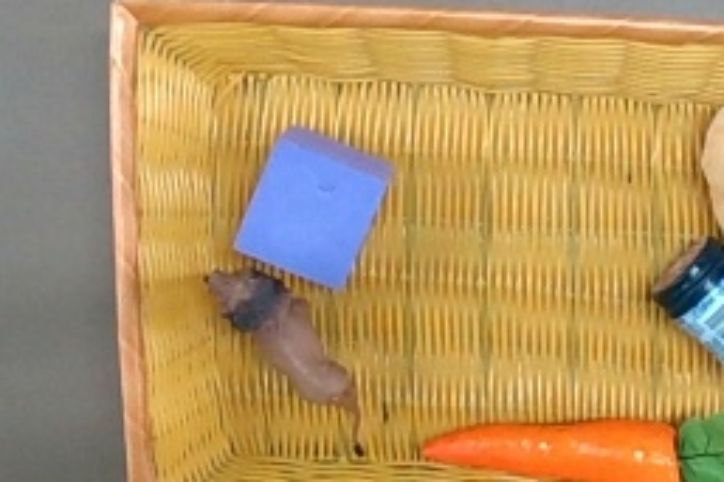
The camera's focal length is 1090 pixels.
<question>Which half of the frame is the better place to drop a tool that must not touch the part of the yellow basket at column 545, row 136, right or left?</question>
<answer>Left</answer>
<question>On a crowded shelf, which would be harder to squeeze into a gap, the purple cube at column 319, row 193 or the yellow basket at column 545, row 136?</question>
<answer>The yellow basket</answer>
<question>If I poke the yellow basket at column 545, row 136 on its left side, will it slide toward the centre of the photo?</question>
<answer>No</answer>
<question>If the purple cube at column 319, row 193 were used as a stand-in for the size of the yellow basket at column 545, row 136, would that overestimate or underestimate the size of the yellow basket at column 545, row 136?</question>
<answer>Underestimate</answer>
